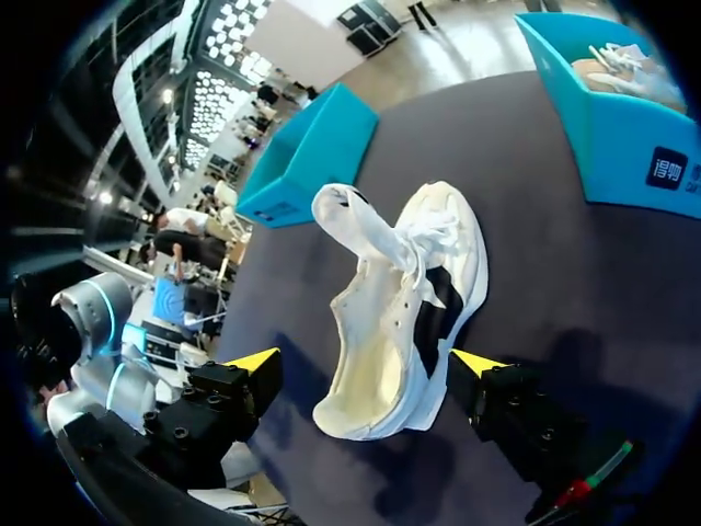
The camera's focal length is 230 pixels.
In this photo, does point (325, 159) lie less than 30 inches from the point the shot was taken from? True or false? true
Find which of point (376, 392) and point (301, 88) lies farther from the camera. Point (301, 88) is farther.
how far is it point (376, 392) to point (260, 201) Around 18.1 inches.
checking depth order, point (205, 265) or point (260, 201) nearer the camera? Point (260, 201) is nearer the lens.
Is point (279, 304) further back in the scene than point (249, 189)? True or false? false
